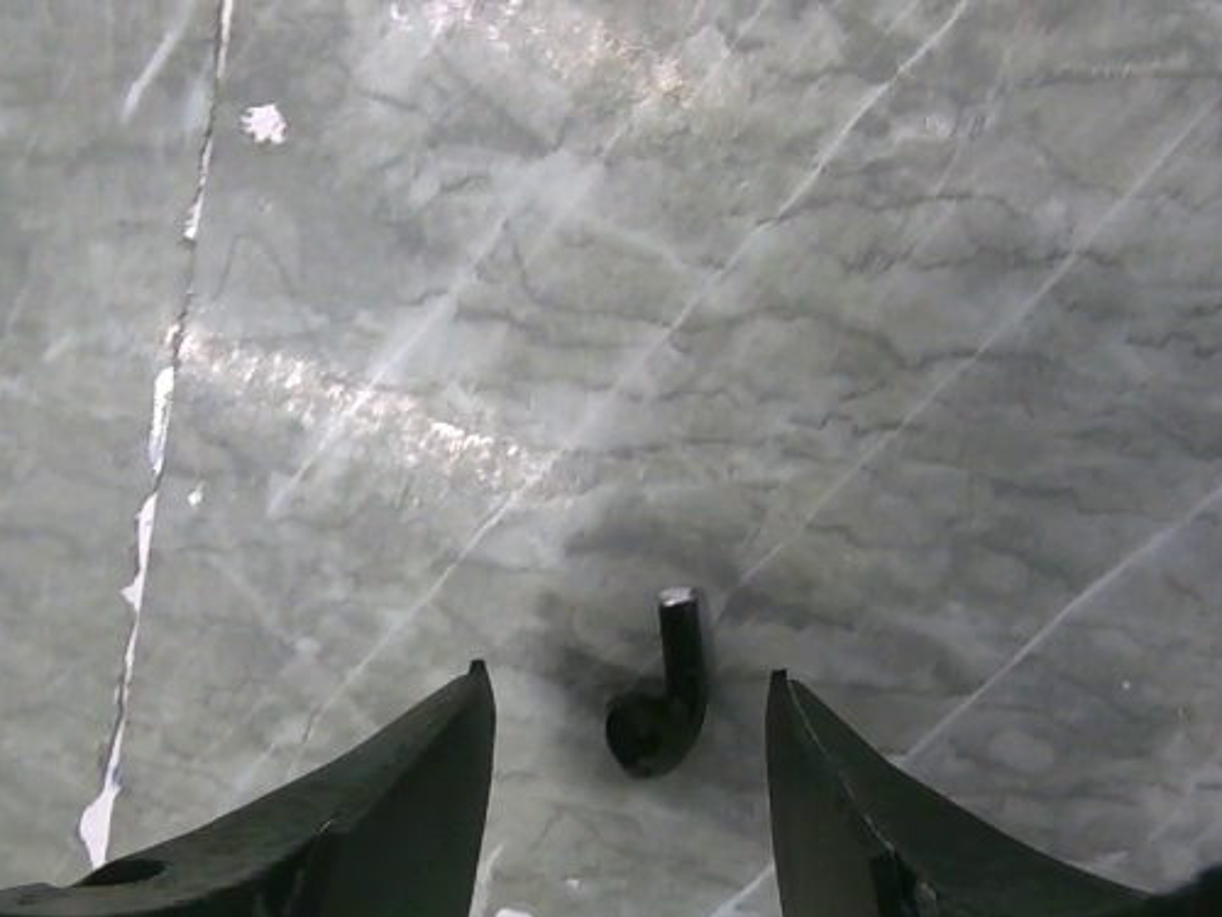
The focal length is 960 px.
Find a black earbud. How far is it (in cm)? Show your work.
Position in the image: (653, 725)
Endpoints: (630, 773), (703, 612)
Span in pixels = √((703 − 630)² + (773 − 612)²) = 177 px
Real span ≈ 2.9 cm
Depth = focal length × real span ÷ span in pixels = 960 × 2.9 ÷ 177 = 15.7 cm
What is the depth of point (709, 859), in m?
0.17
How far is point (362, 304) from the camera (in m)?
0.15
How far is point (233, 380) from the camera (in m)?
0.16
